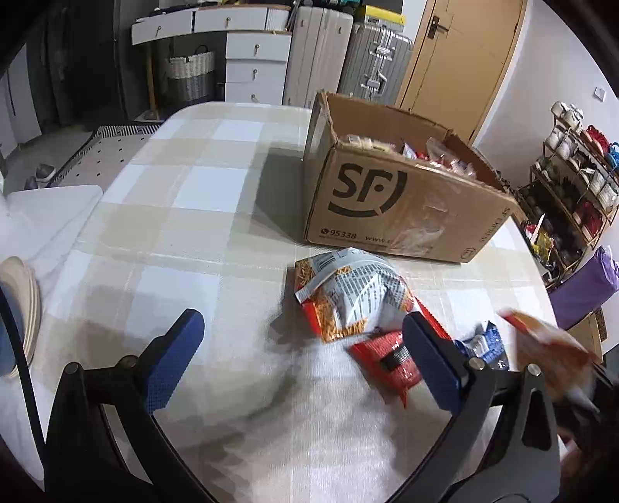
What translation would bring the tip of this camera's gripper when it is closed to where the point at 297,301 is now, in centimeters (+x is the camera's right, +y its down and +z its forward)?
(-0.5, 0.8, 4.6)

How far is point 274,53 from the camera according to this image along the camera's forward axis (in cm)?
105.5

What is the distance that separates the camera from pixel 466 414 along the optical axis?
0.041m

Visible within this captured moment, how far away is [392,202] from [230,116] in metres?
0.340

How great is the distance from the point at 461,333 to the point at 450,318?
2.0 cm

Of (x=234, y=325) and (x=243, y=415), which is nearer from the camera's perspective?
(x=243, y=415)

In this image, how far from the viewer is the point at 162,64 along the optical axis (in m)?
1.060

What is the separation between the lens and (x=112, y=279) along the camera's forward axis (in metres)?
0.152

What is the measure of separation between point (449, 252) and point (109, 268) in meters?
0.324

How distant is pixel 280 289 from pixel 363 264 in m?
0.069

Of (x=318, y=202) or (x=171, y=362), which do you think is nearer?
(x=171, y=362)

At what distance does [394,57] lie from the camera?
3.349 ft

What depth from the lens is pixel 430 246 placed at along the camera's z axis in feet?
0.659

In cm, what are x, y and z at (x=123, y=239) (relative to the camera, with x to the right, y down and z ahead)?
(-17.2, -0.5, 17.8)

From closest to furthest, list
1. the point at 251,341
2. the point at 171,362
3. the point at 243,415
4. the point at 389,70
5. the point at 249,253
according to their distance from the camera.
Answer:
the point at 171,362, the point at 243,415, the point at 251,341, the point at 249,253, the point at 389,70

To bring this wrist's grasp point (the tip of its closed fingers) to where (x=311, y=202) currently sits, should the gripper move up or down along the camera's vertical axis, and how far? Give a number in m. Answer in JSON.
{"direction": "up", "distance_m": 0.066}

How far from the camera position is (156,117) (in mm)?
1353

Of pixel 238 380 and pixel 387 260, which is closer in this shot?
pixel 238 380

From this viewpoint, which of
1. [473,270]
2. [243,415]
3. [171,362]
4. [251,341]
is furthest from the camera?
[473,270]

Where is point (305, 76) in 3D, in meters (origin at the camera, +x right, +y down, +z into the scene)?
(0.004, -1.028, 1.193)

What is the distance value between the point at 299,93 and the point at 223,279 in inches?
58.62

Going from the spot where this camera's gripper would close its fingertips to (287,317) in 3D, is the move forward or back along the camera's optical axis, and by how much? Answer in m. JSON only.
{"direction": "forward", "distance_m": 0.036}

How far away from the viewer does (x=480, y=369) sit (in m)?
0.055

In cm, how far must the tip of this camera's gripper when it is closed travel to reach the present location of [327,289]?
1.9

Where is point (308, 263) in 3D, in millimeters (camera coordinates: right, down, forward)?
(3, 14, 170)

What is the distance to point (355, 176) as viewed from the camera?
0.145 metres

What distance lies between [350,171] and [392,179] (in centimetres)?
2.9
